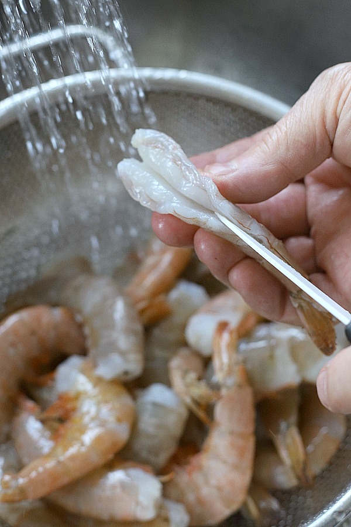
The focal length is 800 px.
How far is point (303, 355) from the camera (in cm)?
37.7
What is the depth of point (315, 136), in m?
0.309
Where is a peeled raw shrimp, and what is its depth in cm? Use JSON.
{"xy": [200, 210], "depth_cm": 29.8}
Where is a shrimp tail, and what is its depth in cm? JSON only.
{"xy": [316, 323], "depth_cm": 31.7}
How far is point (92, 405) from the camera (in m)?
0.370
